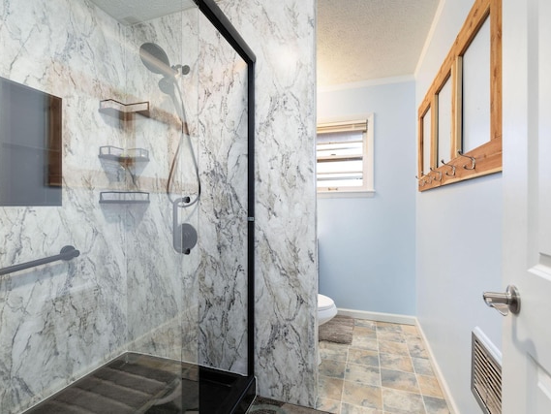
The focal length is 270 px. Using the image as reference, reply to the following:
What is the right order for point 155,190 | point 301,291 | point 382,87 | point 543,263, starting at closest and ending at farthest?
point 543,263 < point 155,190 < point 301,291 < point 382,87

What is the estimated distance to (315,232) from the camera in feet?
5.30

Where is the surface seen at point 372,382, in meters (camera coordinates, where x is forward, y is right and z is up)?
(1.84, 0.64, -1.17)

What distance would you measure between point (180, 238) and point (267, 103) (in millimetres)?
975

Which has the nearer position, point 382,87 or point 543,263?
point 543,263

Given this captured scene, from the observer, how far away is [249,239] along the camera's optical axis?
1698 mm

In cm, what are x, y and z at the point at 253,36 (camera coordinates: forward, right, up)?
(170, -14, 107)

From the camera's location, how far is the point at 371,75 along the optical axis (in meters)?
2.78

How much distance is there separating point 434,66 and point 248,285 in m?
2.11

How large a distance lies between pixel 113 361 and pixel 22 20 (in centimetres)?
156

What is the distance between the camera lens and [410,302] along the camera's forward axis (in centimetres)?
278

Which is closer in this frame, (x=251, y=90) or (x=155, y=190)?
(x=155, y=190)

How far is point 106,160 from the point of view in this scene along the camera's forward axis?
4.20ft

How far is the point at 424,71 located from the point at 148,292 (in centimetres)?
272

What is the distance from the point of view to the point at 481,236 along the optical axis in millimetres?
1212

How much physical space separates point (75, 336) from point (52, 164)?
83 centimetres

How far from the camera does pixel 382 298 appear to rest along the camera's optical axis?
9.36 ft

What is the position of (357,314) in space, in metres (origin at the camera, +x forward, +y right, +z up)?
(2.91, 0.87, -1.14)

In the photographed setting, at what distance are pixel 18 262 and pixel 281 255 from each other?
1245 mm

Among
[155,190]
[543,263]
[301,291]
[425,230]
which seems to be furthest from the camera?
[425,230]

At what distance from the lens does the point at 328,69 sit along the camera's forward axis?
2678 millimetres

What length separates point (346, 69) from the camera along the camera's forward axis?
267 cm

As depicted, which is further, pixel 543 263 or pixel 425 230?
pixel 425 230
